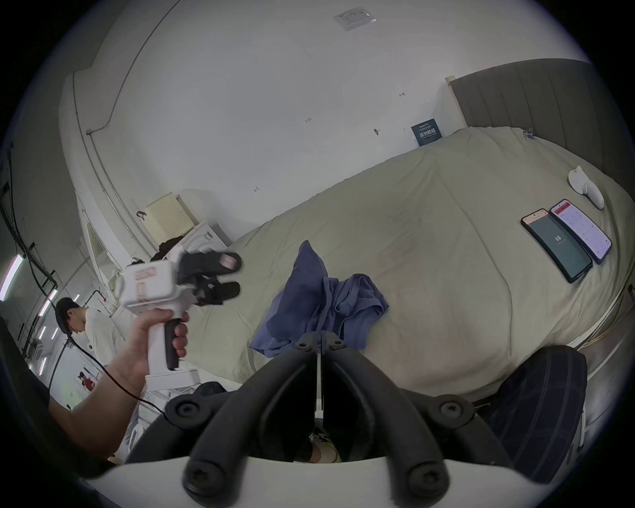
- Estimate how far from the lens the spot at pixel (x=343, y=233) is.
- Around 0.55 meters.
- Estimate how far from the lens the spot at pixel (x=225, y=349) is.
- Around 0.43 meters.
- Estimate how far from the lens the spot at pixel (x=227, y=176) is.
- Around 1.35 meters.
- Estimate how far from the lens the spot at pixel (x=241, y=202) is.
- Around 1.48 meters.
- Estimate how far from the lens the spot at pixel (x=433, y=314) is.
- Around 0.22 meters.
